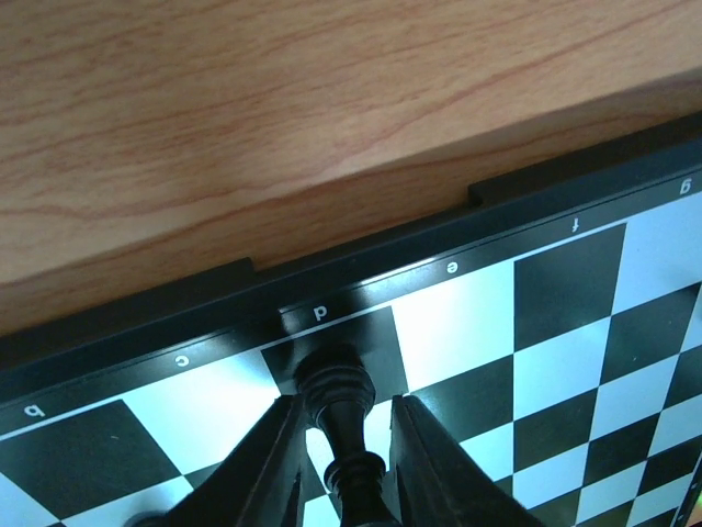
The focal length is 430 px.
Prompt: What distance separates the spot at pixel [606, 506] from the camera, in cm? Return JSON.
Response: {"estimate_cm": 19.3}

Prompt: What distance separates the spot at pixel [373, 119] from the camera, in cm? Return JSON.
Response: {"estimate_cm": 9.4}

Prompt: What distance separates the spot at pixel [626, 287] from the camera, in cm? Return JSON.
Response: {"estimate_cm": 11.9}

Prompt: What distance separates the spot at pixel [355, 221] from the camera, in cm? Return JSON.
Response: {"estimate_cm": 10.5}

